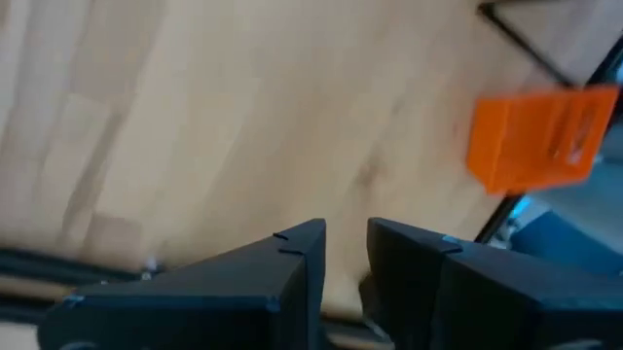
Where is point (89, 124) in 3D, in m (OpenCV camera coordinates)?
(-0.199, -0.047, 0.275)

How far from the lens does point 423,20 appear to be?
32.5 centimetres

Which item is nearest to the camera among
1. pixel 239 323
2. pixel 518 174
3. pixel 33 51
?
pixel 239 323

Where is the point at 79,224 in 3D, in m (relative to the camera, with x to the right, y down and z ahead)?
(-0.231, 0.045, 0.306)

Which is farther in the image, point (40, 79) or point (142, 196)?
point (142, 196)

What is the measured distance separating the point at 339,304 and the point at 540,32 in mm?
432

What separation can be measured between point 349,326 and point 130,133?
1.226 ft

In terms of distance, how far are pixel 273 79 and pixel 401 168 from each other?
7.52 inches

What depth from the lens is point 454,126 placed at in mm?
389

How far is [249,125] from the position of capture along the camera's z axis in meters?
0.317

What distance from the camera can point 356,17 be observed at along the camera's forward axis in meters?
0.305

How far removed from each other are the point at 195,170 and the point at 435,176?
0.294m

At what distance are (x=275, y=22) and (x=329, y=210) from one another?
21.3cm

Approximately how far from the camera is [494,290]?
4.8 centimetres

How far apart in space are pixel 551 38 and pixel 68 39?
1.643 ft

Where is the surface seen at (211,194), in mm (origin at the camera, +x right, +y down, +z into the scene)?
(-108, 18, 334)

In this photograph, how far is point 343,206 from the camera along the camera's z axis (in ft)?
1.272

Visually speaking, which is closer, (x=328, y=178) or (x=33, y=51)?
(x=33, y=51)

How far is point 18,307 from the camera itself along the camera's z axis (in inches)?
12.32

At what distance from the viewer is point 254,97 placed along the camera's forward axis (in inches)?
12.11

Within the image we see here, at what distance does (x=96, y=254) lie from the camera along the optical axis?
0.323 m

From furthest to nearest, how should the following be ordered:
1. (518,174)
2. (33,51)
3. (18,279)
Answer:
1. (518,174)
2. (18,279)
3. (33,51)

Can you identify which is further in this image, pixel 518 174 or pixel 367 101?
pixel 518 174
